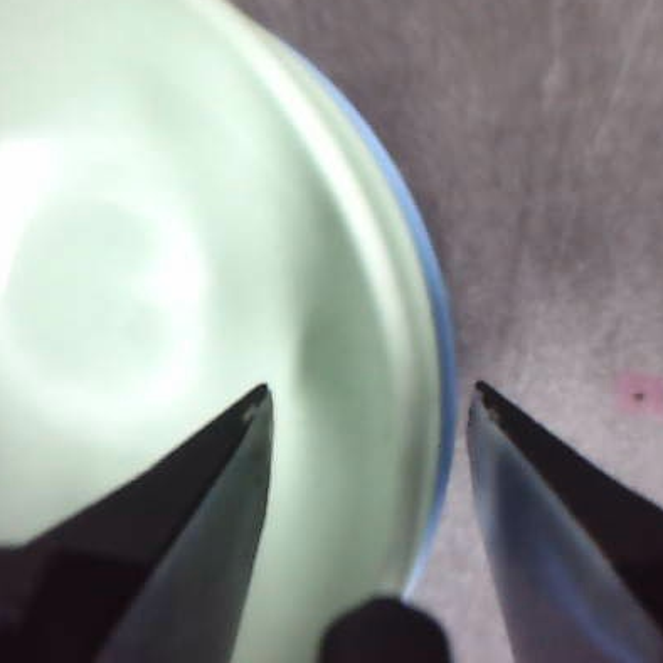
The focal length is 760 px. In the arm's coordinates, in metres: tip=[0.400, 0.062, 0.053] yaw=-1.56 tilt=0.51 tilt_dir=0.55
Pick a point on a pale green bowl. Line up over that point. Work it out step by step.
Pale green bowl: pixel (108, 216)
Going straight down, the gripper lands at: (372, 403)
Error right in the image ≈ -0.073 m
Error up in the image ≈ 0.038 m
Image right, in the arm's axes = (cos(yaw), sin(yaw)) = (cos(-1.56), sin(-1.56)) = (0.011, -1.000)
Image up, in the arm's axes = (-sin(yaw), cos(yaw)) = (1.000, 0.011)
Move = error right × image right + error up × image up = -0.073 × (0.011, -1.000) + 0.038 × (1.000, 0.011) = (0.037, 0.073) m
Goal = tip + move = (0.400, 0.062) + (0.037, 0.073) = (0.437, 0.135) m
Length of the move = √(0.037² + 0.073²) = 0.082 m
Lined up before the move (within 0.02 m)? 0.082 ≥ 0.02, so no
